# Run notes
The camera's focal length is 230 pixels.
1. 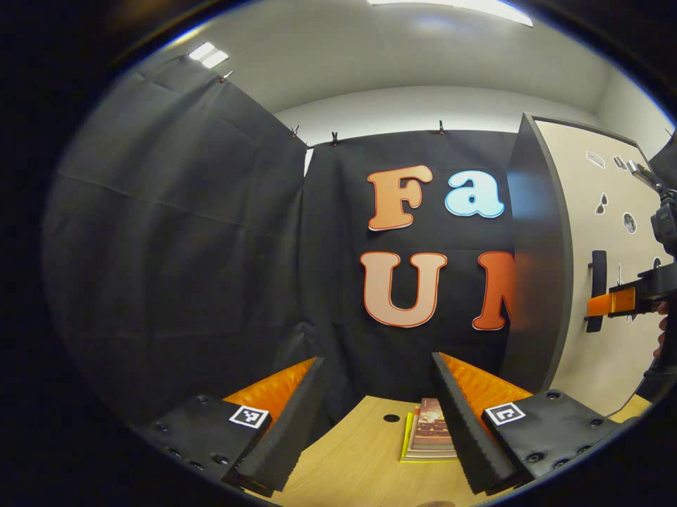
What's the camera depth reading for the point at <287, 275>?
94.3 centimeters
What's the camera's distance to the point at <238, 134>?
70.3 centimeters
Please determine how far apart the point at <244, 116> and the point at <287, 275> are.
80.0 centimeters
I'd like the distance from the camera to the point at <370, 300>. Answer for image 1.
87.1 centimeters
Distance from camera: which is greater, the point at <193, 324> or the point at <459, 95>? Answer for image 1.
the point at <459, 95>
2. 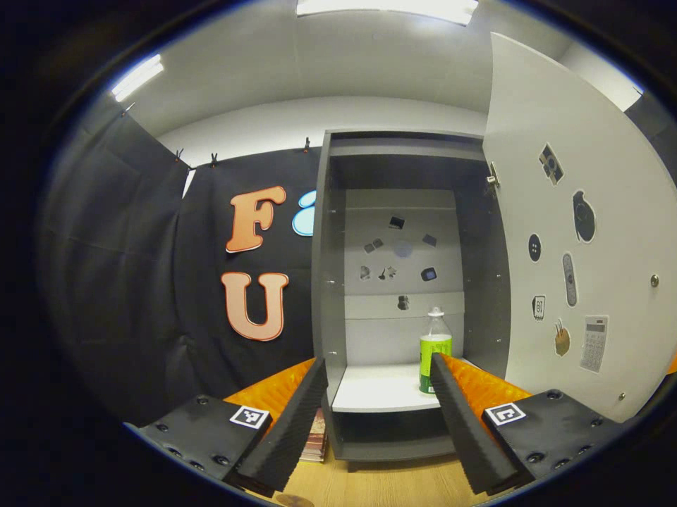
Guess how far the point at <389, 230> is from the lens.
69.5 centimeters
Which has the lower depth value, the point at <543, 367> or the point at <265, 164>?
the point at <543, 367>
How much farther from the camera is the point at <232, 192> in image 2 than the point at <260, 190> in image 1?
18.9 centimeters
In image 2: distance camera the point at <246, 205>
99.1 centimeters
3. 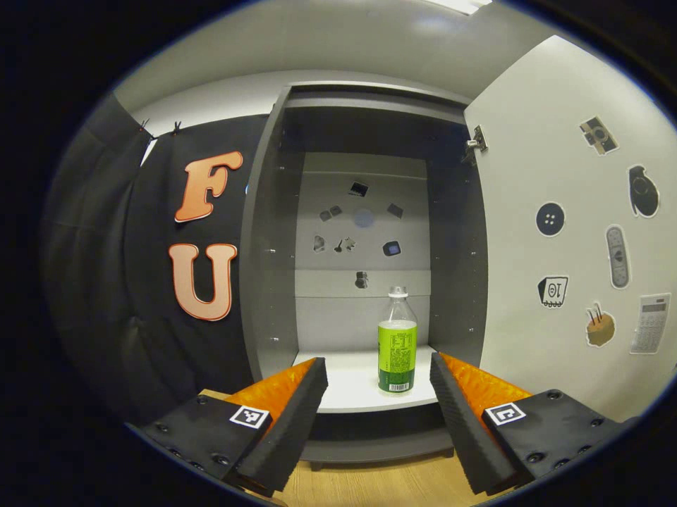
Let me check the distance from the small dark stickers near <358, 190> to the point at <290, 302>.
38.9 centimeters
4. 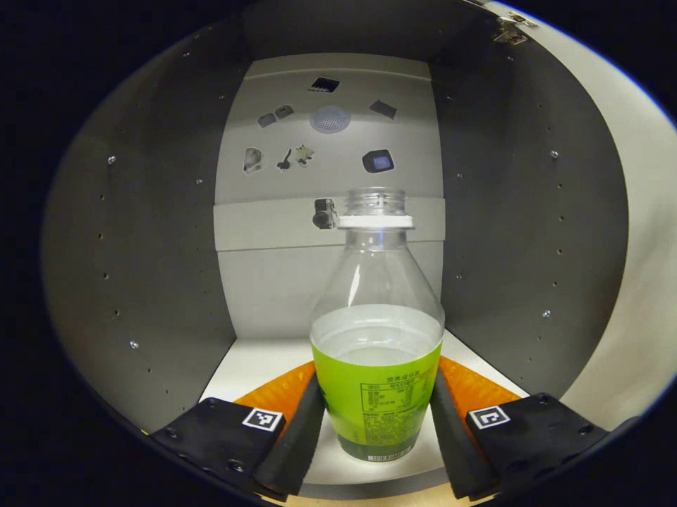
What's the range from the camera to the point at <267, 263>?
32.1 centimeters
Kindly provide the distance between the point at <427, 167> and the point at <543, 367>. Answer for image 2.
59.2 centimeters
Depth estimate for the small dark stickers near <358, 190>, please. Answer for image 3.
61.7 centimeters
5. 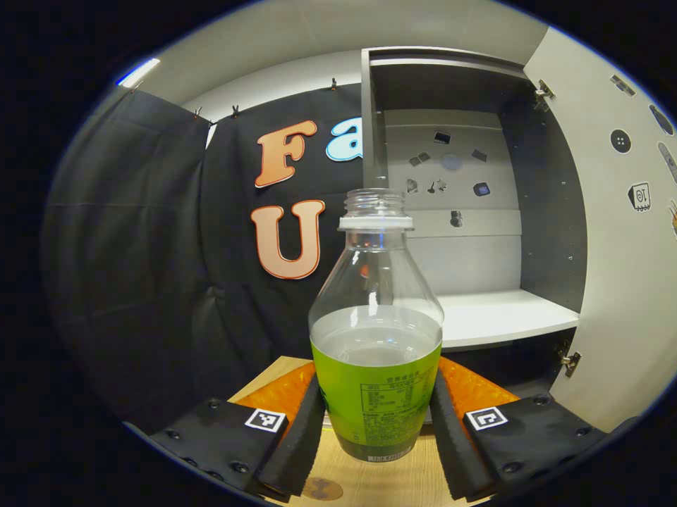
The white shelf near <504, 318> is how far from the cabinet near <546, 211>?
29.6 centimeters
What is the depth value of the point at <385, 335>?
8.2 centimeters
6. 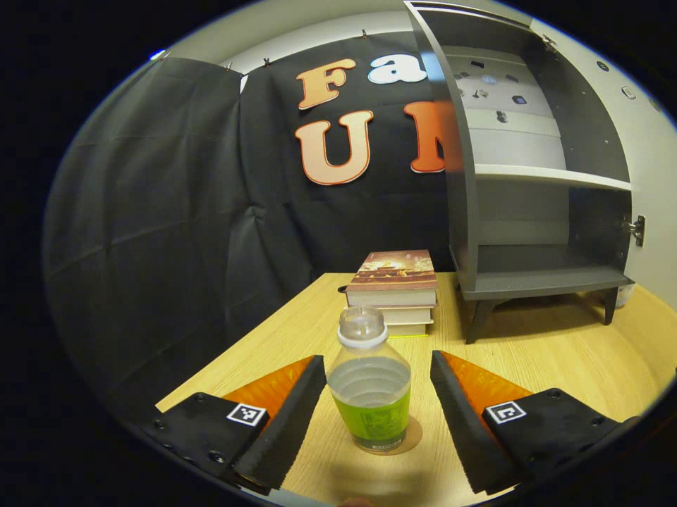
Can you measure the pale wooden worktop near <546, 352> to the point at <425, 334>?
25.2 centimeters
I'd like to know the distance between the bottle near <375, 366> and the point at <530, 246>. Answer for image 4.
19.5 centimeters
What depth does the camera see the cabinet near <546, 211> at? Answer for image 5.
33.1 centimeters
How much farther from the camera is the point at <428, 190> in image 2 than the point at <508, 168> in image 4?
53.1 centimeters
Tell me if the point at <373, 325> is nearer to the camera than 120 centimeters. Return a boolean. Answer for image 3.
true
